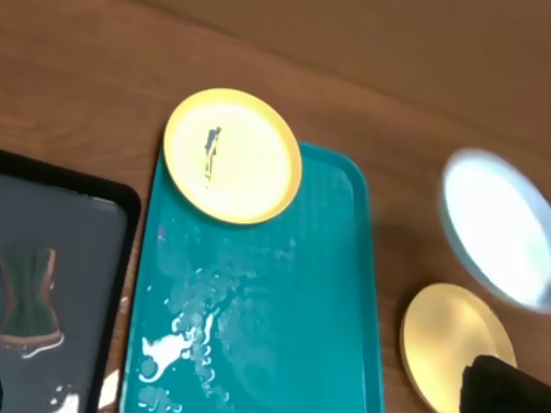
1. Work out how far the point at <434, 210> is from the camera's viewpoint. Round it.
It's roughly 76 cm from the lens.
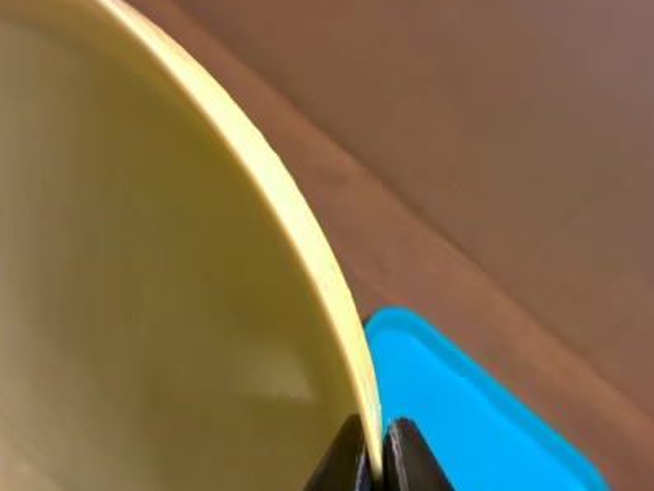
2. Work out how far the point at <261, 196> is from the camera's viewpoint. Round it.
It's roughly 10 cm from the lens.
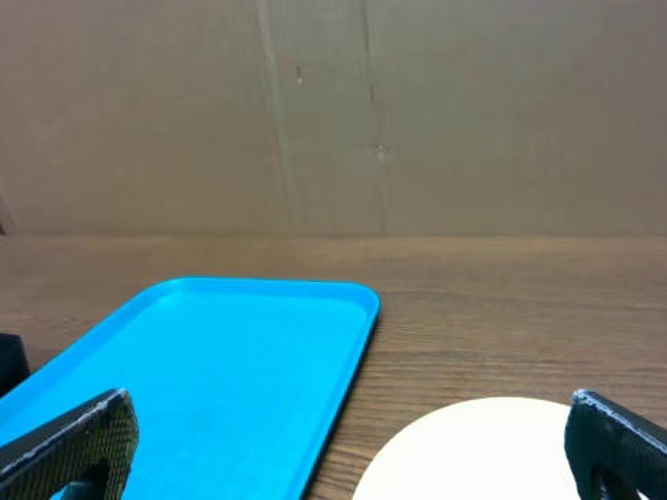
3. Work out how far the point at <343, 74> is from the camera's viewpoint. Round it.
It's roughly 57 cm from the lens.
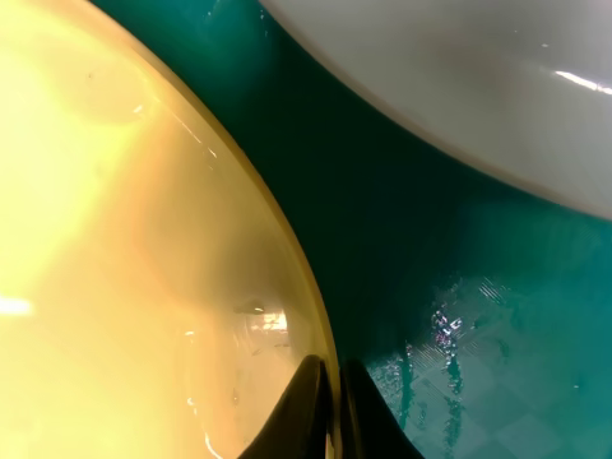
4. Work out how far the point at <513, 349> is from the camera's viewpoint. Round it.
It's roughly 9 cm from the lens.
